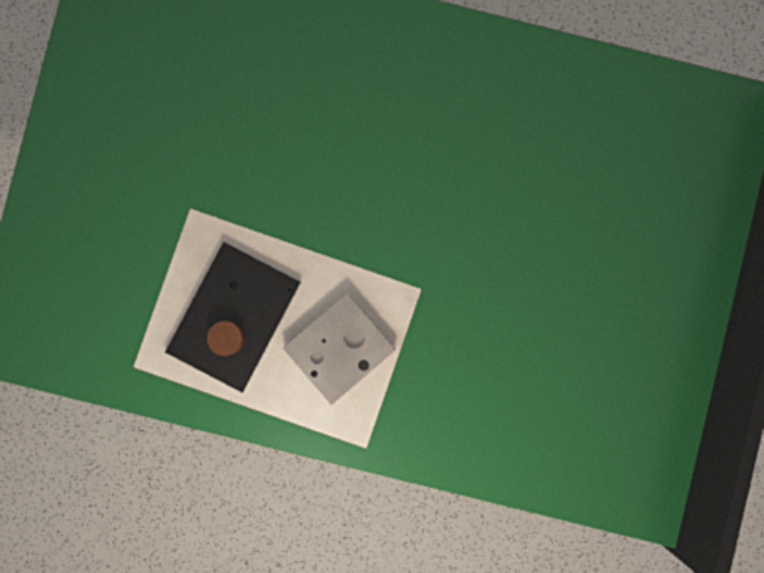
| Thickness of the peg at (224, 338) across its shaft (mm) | 51 |
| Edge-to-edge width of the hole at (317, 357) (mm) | 20 |
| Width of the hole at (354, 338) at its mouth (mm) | 31 |
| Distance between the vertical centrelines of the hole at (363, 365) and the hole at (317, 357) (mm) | 70 |
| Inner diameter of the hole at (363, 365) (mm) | 17 |
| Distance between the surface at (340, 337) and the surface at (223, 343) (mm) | 173 |
